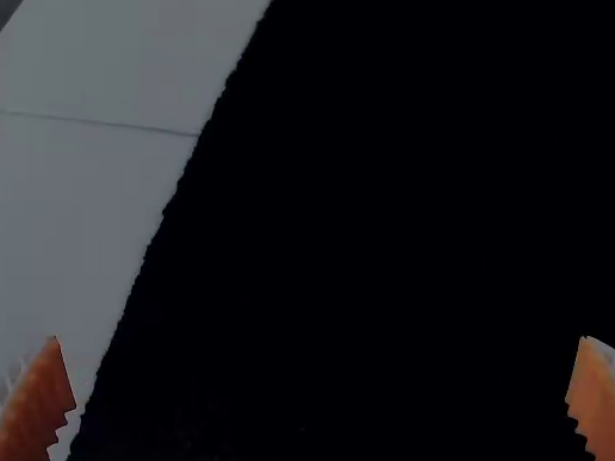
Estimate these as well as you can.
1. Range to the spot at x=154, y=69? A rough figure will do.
The camera is 14 in from the spot at x=154, y=69.
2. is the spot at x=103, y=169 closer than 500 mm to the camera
yes
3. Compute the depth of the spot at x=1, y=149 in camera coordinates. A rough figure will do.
It's roughly 13 in from the lens.
